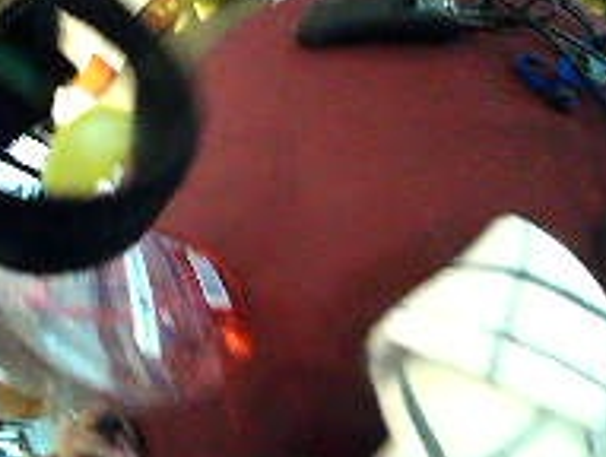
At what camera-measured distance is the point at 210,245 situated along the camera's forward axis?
0.18 meters

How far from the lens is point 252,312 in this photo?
144 mm

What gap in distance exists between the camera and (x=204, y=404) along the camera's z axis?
133 millimetres

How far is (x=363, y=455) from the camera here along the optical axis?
8.9 cm

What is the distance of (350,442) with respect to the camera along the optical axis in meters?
0.09
